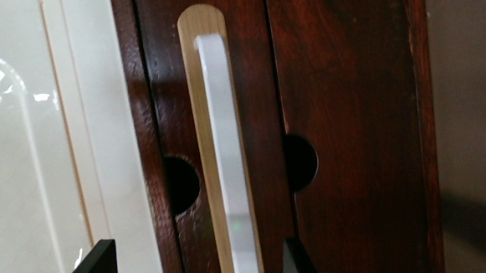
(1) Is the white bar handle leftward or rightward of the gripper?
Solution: right
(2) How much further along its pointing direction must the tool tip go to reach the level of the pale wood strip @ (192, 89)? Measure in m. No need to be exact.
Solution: 0.05 metres
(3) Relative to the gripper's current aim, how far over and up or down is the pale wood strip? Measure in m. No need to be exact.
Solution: 0.00 metres to the left / 0.07 metres up
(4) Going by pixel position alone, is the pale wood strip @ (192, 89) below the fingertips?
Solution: no
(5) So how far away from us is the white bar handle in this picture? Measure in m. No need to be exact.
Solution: 0.18 metres
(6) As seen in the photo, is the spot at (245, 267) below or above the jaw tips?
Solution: below
